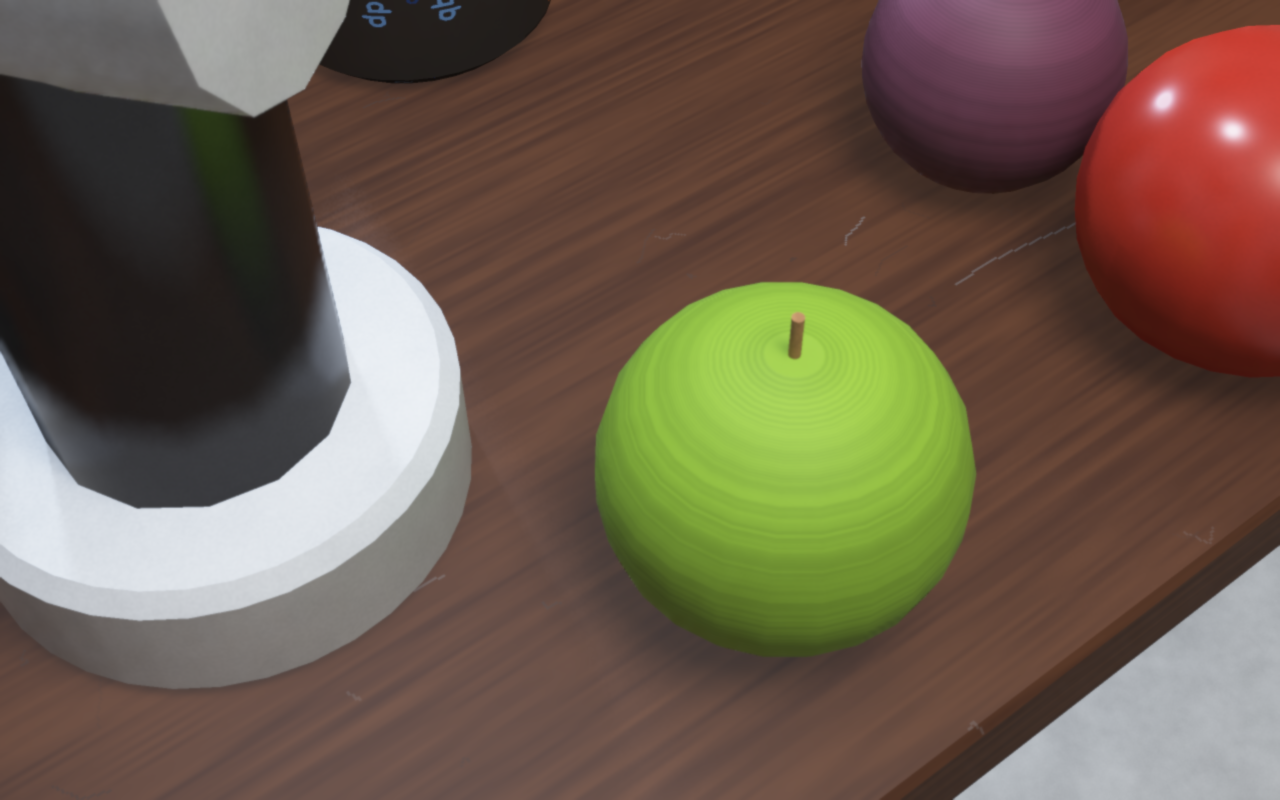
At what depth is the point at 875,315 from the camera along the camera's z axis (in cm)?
29.8

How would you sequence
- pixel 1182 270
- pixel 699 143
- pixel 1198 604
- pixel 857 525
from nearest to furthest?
pixel 857 525 < pixel 1182 270 < pixel 1198 604 < pixel 699 143

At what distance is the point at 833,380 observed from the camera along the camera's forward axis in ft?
0.92

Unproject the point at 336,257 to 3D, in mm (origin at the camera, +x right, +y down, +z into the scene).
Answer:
(-69, -33, 351)

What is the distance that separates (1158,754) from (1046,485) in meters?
0.81

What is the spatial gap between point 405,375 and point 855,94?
0.18 metres

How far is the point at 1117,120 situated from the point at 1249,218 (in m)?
0.04

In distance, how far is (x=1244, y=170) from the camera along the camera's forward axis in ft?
1.05

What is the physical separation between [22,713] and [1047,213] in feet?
0.91

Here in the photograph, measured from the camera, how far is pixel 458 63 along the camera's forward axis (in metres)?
0.43

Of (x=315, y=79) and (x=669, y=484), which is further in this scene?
(x=315, y=79)

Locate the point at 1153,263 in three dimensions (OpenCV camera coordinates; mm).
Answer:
(112, -30, 335)

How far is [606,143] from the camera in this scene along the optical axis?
427mm

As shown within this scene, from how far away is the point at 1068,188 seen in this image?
1.358 ft

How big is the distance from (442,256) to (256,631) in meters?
0.13

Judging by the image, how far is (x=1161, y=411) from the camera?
1.197 feet

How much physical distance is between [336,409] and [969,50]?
0.17 meters

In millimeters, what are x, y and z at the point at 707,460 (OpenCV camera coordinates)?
(12, 11, 278)

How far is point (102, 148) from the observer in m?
0.24

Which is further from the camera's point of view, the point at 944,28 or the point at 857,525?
the point at 944,28

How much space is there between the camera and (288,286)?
0.28 m

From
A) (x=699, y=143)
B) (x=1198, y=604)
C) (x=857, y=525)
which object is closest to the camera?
(x=857, y=525)

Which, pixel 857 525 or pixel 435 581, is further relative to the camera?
pixel 435 581
